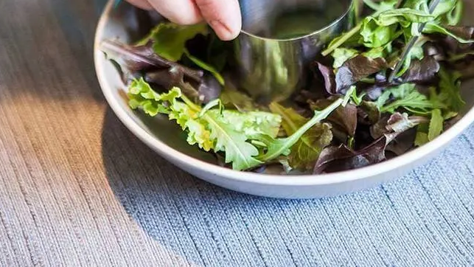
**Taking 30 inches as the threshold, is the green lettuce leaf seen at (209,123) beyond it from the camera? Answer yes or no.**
No.

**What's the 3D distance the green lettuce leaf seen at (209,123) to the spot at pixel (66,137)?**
Roughly 3.3 inches.

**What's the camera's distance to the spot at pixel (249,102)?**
Roughly 22.0 inches.

